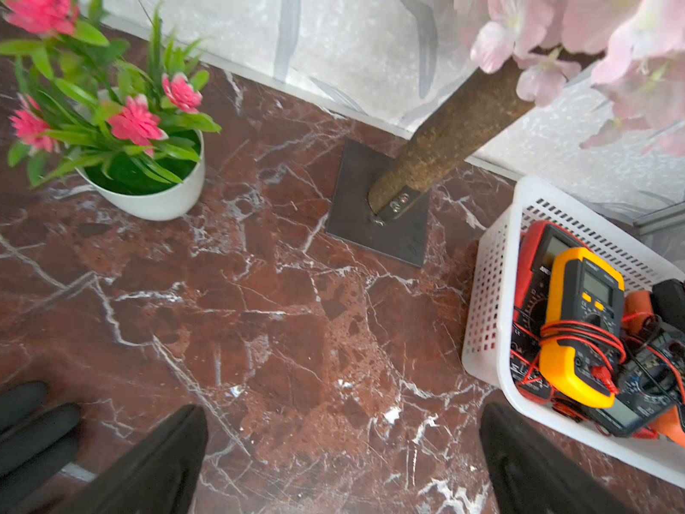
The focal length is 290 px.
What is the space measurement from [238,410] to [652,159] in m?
0.737

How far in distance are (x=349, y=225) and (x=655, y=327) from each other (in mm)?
339

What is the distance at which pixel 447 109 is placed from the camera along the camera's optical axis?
0.811 ft

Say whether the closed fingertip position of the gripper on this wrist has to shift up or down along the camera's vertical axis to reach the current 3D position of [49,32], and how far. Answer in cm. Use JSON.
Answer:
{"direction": "up", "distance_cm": 14.9}

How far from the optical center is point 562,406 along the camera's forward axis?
33.1 cm

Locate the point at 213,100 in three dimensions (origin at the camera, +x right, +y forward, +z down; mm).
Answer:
(-162, 362, -185)

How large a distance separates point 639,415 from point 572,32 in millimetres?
375

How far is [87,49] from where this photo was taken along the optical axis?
15.1 cm

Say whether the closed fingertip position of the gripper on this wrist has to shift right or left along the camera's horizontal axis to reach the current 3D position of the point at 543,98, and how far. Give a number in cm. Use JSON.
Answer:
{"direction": "right", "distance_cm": 11.4}

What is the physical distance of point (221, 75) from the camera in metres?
0.375

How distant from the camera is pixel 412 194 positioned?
1.073ft

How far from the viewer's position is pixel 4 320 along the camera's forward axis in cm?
24.2

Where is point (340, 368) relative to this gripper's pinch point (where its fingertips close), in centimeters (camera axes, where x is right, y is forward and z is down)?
(-0.2, 22.8, 6.6)

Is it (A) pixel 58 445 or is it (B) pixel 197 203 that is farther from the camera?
(B) pixel 197 203

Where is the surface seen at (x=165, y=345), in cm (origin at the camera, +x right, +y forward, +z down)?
(-16.8, 27.5, 7.9)

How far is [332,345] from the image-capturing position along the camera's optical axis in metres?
0.327

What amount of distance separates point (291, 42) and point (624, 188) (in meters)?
0.667

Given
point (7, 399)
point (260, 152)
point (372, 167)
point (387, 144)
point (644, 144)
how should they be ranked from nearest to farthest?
point (7, 399) → point (260, 152) → point (372, 167) → point (387, 144) → point (644, 144)

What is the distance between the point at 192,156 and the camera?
211mm

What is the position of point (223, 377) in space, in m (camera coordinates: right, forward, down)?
(-0.117, 0.283, 0.110)

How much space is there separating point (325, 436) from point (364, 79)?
431mm

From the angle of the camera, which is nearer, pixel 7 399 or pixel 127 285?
pixel 7 399

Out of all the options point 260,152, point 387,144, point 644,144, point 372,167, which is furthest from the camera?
point 644,144

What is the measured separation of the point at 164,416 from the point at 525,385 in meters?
0.363

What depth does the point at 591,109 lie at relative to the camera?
424 mm

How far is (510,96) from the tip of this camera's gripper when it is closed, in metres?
0.225
